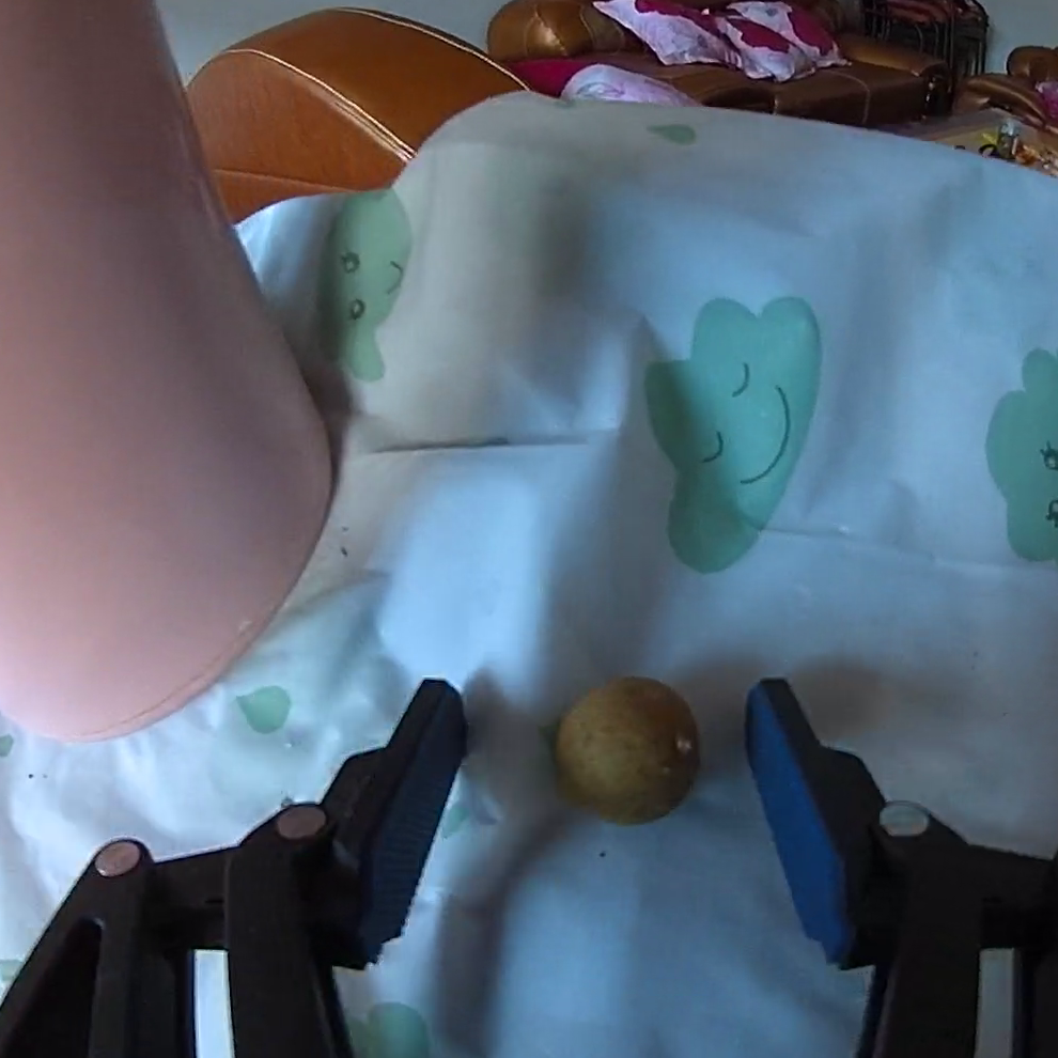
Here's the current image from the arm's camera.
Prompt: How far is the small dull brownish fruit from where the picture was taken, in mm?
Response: Around 100 millimetres

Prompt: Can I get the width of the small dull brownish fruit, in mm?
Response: Around 25 millimetres

